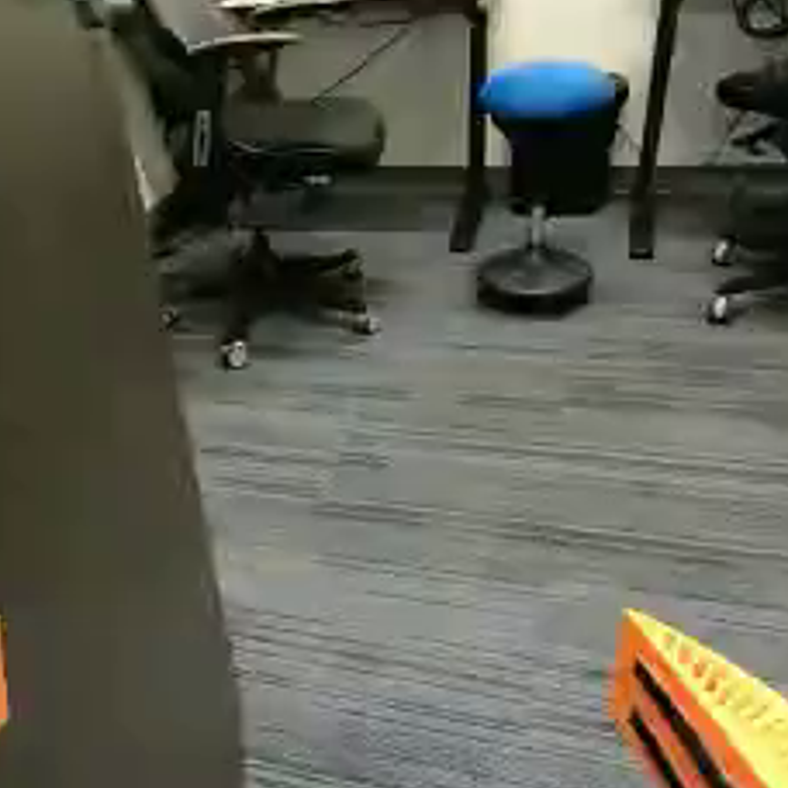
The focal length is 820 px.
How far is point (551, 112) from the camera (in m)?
1.906
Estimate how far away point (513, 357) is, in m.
2.054
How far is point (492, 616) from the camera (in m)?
1.356
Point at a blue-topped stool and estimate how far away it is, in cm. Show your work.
Pixel: (558, 105)
Edge pixels: (548, 313), (553, 60)
Size in the image = sqrt((553 - 548)**2 + (313 - 60)**2) = 253 px
Actual size ~ 61.8 cm
Distance from the camera = focal length * actual size / size in the image = 820 * 61.8 / 253 = 200.3 cm
